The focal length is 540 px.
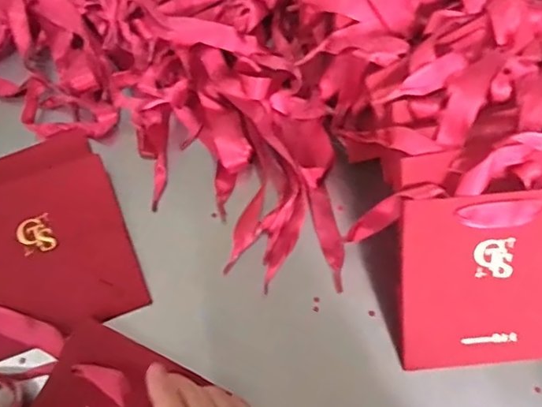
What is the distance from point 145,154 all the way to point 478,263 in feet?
0.976

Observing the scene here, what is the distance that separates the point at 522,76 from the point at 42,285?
1.366 ft

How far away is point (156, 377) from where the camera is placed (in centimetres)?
37.6

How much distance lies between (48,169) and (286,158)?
0.212m

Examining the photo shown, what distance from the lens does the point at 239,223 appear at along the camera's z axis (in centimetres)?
48.0

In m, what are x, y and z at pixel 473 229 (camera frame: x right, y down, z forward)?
(0.152, 0.020, 0.422)

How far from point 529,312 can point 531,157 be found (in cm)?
12.2

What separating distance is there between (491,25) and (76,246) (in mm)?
376

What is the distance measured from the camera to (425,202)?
0.412 meters

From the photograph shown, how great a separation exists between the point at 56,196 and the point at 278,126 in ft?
0.684

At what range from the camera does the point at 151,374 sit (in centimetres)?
37.6

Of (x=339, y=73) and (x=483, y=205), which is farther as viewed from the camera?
(x=339, y=73)

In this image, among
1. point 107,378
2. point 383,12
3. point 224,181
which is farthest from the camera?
point 224,181

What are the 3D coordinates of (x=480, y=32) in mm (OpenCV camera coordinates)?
(162, -132, 433)

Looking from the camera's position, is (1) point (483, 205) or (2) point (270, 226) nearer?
(1) point (483, 205)

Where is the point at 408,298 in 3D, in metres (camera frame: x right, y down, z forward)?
(0.107, 0.074, 0.433)

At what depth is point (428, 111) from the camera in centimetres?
42.1

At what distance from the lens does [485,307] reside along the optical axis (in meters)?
0.441

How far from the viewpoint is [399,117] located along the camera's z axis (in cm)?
42.6

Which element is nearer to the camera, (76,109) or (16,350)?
(16,350)

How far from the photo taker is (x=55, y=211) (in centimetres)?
45.8

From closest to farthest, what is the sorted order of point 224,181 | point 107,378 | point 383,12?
point 107,378
point 383,12
point 224,181

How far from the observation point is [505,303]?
1.444ft
